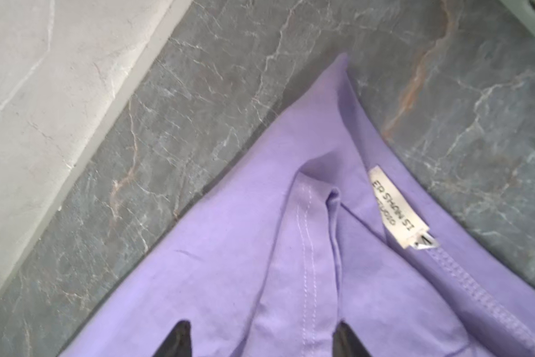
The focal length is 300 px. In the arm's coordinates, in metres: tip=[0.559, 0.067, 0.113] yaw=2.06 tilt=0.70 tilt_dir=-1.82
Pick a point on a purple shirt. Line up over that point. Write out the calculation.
Purple shirt: pixel (279, 258)
Where the gripper would land: (342, 255)
Offset right in the image ≈ -0.039 m
Offset up in the image ≈ -0.008 m
Image right, in the arm's axes = (cos(yaw), sin(yaw)) = (cos(2.06), sin(2.06)) = (-0.470, 0.883)
Image up, in the arm's axes = (-sin(yaw), cos(yaw)) = (-0.883, -0.470)
Move = offset right × image right + offset up × image up = -0.039 × (-0.470, 0.883) + (-0.008) × (-0.883, -0.470) = (0.025, -0.031) m
Goal = tip + move = (0.559, 0.067) + (0.025, -0.031) = (0.584, 0.036) m
Length of the move = √(0.025² + (-0.031)²) = 0.040 m
Lined up before the move (within 0.02 m)? 0.040 ≥ 0.02, so no
